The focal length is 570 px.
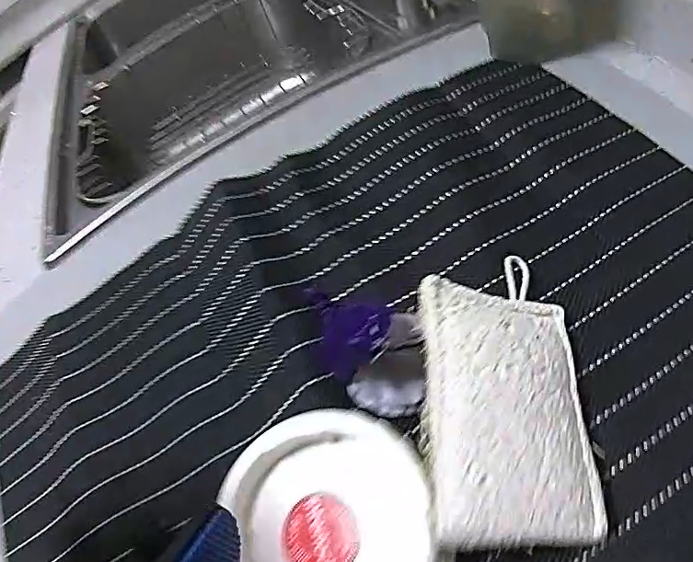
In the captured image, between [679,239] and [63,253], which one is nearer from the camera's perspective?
[679,239]

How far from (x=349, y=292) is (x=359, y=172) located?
0.087m

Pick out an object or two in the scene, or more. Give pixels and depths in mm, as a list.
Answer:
- crumpled purple wrapper (356, 328): 209 mm

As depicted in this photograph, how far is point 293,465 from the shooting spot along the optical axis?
212 mm

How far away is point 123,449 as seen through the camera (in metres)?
0.267

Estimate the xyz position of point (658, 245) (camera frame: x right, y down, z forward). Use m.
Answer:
(0.144, -0.020, 0.236)

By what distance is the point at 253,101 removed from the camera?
69.0 centimetres

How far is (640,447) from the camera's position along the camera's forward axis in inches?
7.34

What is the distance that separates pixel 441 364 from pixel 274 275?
124mm

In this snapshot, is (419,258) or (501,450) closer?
(501,450)

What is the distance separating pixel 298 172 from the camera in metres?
0.343

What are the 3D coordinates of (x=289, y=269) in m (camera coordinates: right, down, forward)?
(-0.030, -0.006, 0.293)

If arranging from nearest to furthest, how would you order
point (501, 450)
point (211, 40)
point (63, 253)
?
point (501, 450), point (63, 253), point (211, 40)

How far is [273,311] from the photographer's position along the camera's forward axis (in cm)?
27.2

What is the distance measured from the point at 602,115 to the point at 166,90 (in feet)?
1.784

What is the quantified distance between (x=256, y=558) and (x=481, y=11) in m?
0.354

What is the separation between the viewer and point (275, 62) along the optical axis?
66.9 centimetres

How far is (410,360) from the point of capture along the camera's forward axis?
0.217 m
